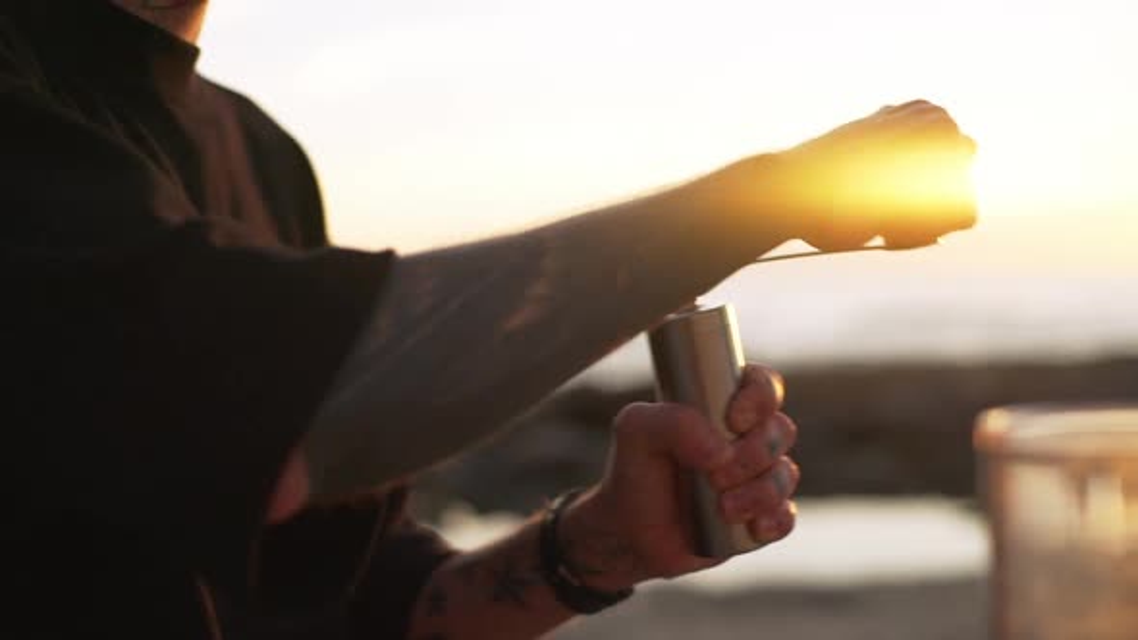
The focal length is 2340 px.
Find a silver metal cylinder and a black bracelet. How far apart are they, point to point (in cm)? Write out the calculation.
Silver metal cylinder: pixel (706, 390), depth ~ 123.7 cm
Black bracelet: pixel (562, 569), depth ~ 156.4 cm
Gap in the image plane ~ 15.1 cm
Depth gap = 156.4 - 123.7 = 32.7 cm
Distance = sqrt(gap in the image plane**2 + depth gap**2) = sqrt(15.1**2 + 32.7**2) = 36.0 cm
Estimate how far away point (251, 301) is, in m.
1.07
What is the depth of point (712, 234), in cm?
111.5
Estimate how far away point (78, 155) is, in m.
1.14
